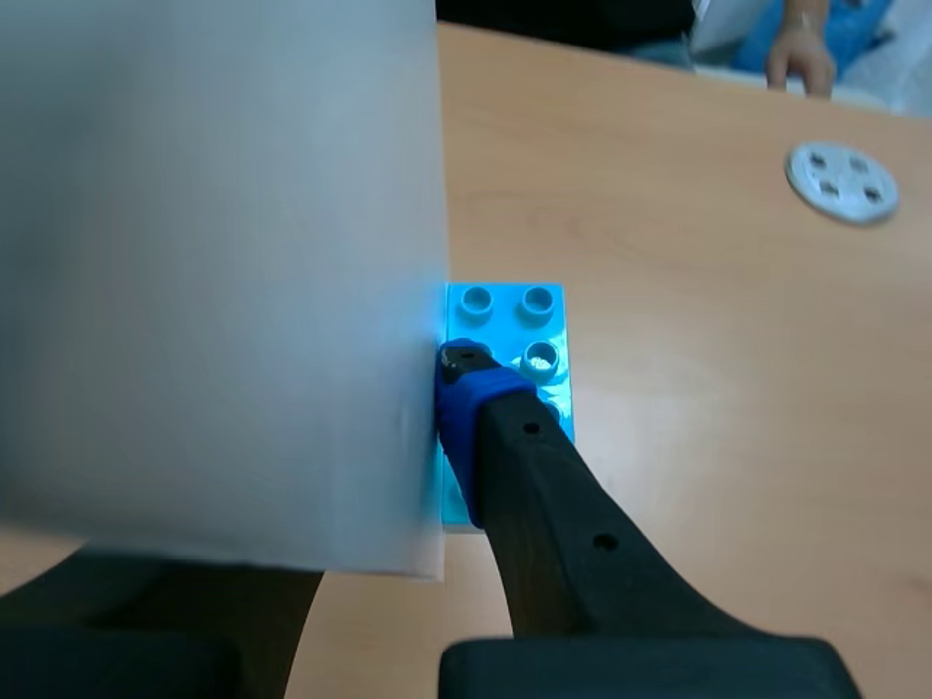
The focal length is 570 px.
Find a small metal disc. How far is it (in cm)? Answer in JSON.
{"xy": [833, 175], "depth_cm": 42.1}
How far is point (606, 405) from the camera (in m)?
0.302
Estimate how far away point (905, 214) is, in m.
0.415
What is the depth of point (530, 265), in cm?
34.2
